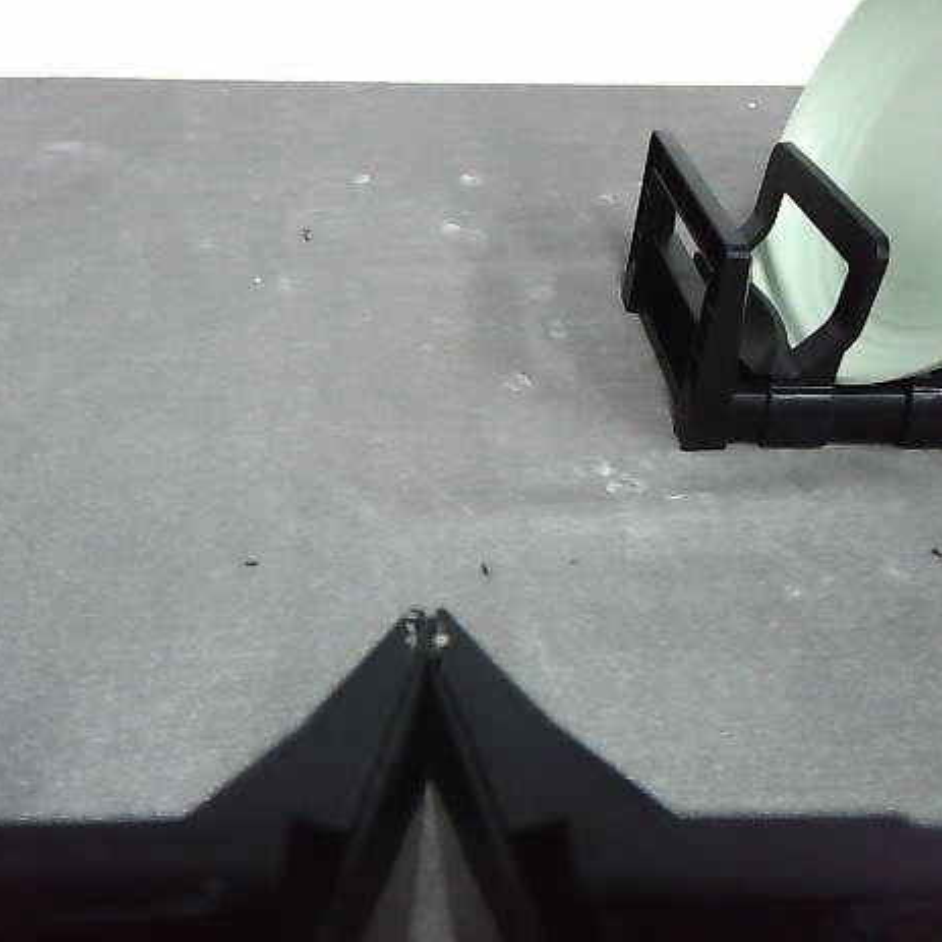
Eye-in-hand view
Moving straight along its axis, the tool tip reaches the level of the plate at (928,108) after twenty-eight centimetres.
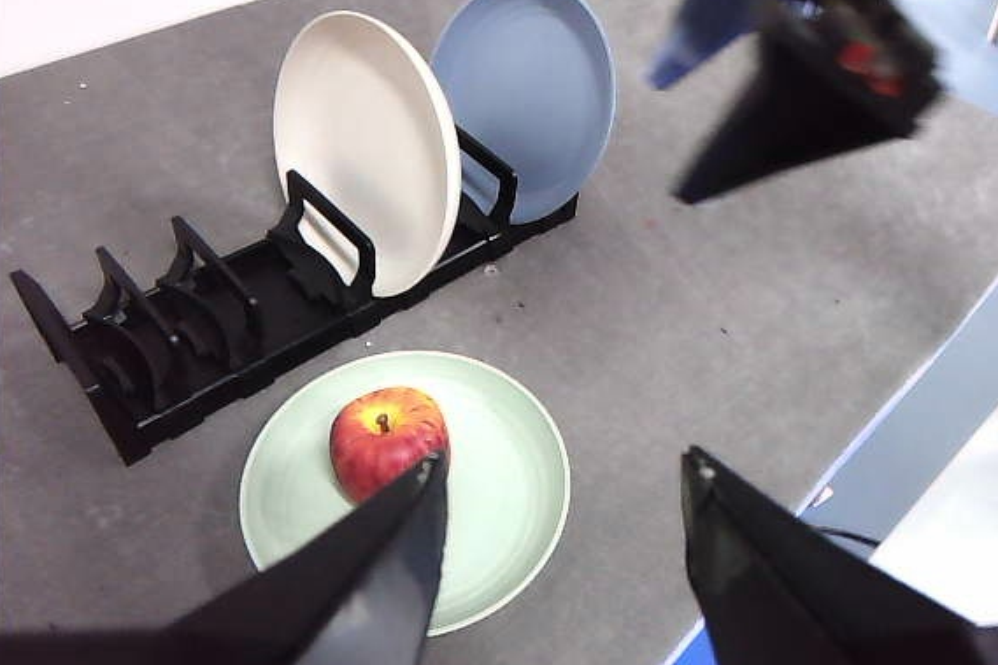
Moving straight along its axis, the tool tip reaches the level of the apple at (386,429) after thirty centimetres.
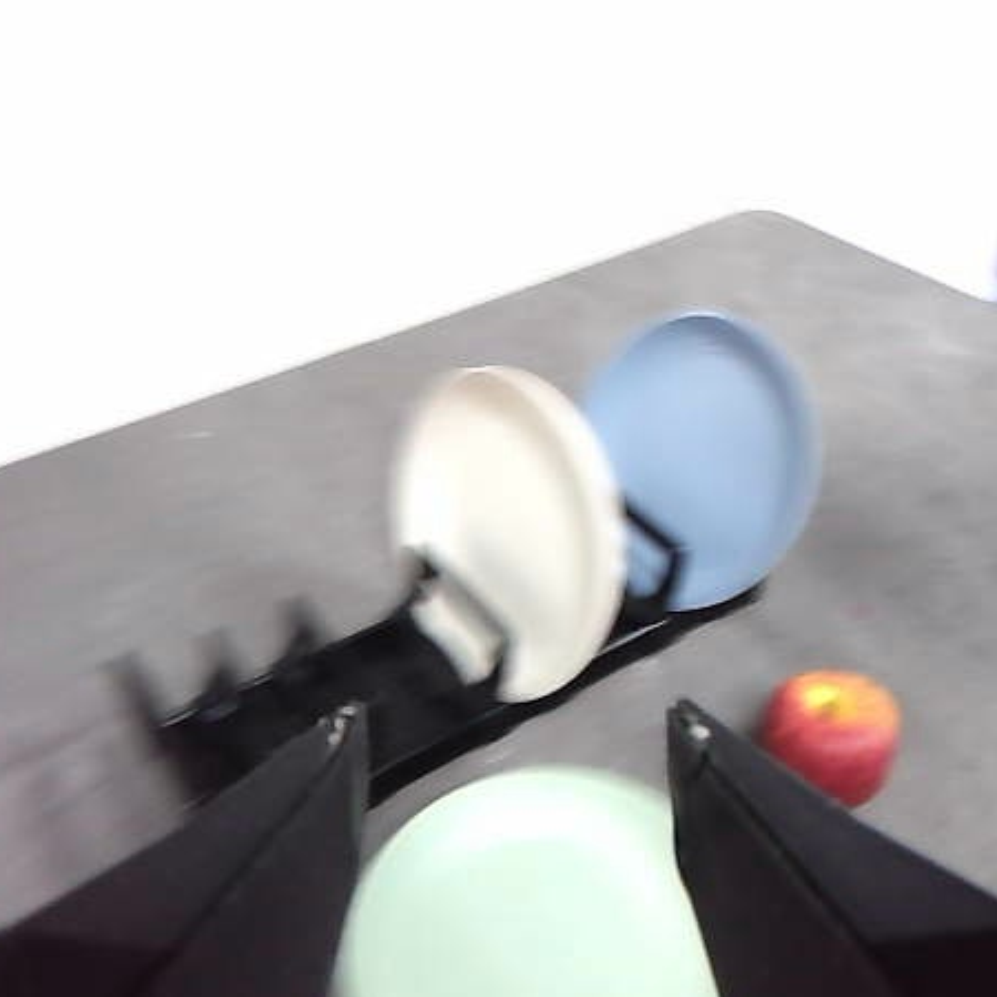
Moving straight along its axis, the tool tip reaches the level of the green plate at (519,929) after thirty centimetres.
